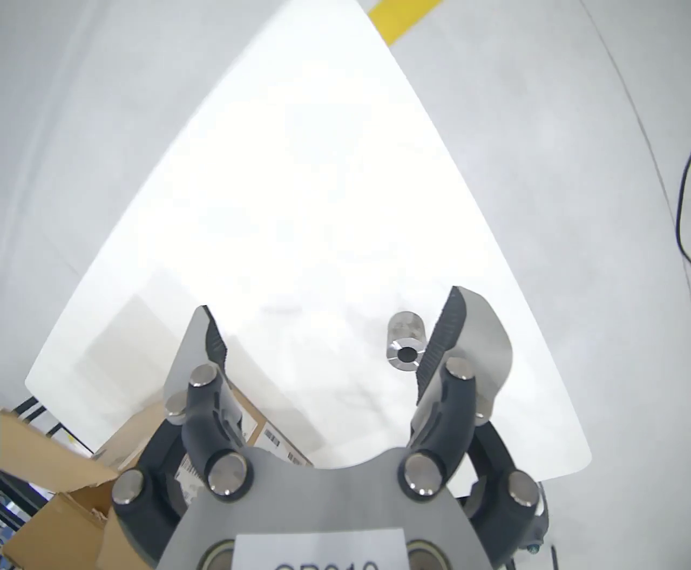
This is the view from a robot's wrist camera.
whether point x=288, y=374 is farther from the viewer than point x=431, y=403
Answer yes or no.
yes
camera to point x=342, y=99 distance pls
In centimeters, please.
20.7
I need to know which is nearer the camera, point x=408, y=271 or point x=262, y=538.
point x=262, y=538
